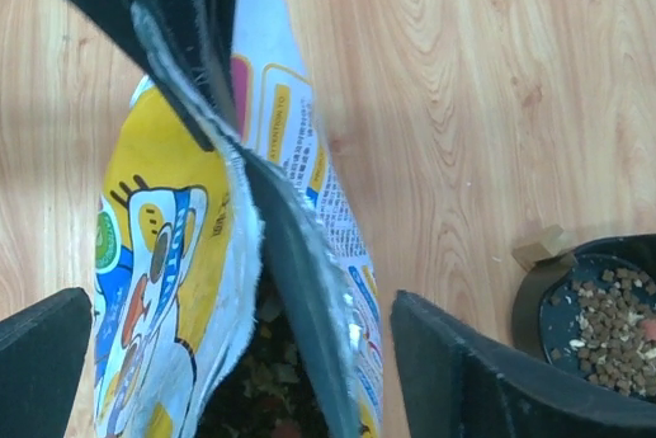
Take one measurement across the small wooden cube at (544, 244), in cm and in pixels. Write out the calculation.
True size ≈ 4.3 cm
Edges: (517, 259), (569, 232)
Size in the image = √((569 − 517)² + (259 − 232)²) = 59 px
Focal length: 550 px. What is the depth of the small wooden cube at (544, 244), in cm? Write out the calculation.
Distance from the camera = focal length × true size / size in the image = 550 × 4.3 / 59 = 40.1 cm
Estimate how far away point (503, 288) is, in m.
0.43
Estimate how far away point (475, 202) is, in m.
0.44
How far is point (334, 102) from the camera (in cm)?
45.3
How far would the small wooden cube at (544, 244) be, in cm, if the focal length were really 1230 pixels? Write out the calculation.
Distance from the camera = focal length × true size / size in the image = 1230 × 4.3 / 59 = 89.6 cm
